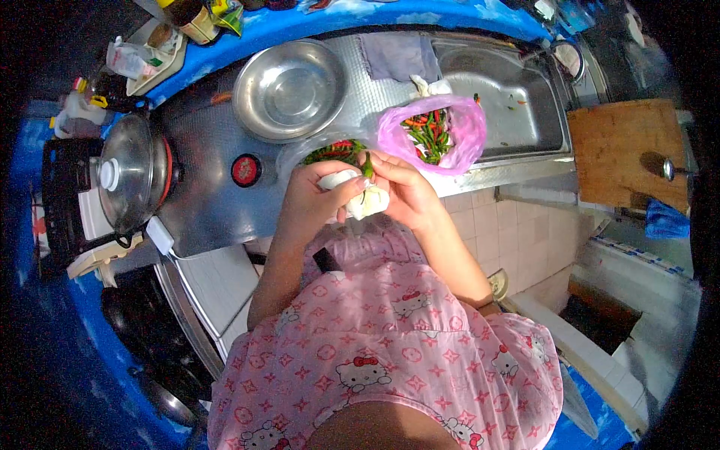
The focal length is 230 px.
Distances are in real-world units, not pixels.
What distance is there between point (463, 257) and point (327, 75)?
0.52 metres

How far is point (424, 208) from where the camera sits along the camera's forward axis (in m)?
0.27

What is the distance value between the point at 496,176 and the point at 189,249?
972 millimetres

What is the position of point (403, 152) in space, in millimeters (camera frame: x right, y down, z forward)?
(104, -173, 475)

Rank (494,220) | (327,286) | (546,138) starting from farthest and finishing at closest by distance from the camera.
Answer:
1. (494,220)
2. (546,138)
3. (327,286)

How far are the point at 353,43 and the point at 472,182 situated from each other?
1.640ft

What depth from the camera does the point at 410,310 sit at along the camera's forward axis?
26.6cm

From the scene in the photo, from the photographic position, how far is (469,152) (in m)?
0.51

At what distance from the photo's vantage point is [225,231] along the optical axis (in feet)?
1.94

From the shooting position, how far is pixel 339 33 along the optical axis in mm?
438

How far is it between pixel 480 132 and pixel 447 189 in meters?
0.18

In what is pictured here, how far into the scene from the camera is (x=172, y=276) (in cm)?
61.2

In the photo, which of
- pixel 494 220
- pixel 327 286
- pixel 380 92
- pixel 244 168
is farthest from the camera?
pixel 494 220

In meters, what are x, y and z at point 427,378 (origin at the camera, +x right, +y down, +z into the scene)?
(0.069, 0.142, 0.182)

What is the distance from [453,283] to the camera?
31.7 cm

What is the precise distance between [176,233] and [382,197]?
0.69m

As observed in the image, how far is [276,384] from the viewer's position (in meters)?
0.19

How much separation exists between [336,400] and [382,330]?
10.3 cm

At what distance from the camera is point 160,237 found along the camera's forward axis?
550mm

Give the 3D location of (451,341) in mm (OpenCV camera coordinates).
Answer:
(105, 121, 216)

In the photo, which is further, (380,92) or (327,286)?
(380,92)

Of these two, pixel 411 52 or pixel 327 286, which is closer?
pixel 327 286

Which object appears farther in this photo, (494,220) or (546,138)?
(494,220)
